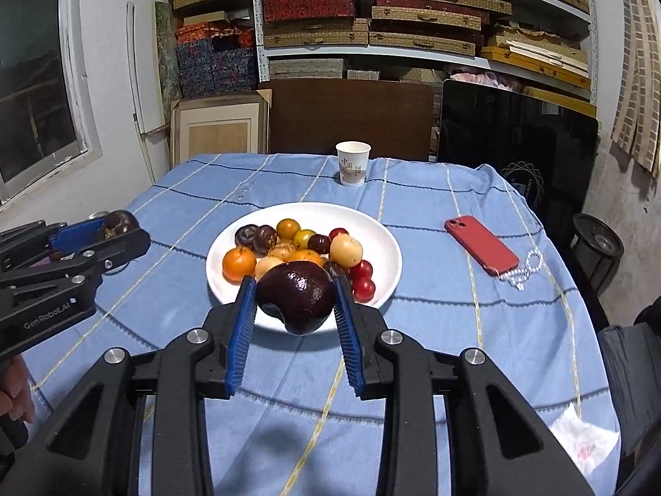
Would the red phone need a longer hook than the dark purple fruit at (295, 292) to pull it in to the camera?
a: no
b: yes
b
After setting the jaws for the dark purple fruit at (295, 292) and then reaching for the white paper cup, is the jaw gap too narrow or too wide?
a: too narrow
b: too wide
a
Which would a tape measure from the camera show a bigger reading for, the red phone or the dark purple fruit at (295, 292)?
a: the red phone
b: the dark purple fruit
a
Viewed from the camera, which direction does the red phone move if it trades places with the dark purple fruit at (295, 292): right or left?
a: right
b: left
b
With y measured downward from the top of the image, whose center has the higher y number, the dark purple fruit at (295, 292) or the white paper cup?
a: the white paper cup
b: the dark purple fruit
b
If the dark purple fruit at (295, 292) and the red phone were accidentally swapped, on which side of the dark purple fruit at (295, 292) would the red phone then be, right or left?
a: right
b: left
b
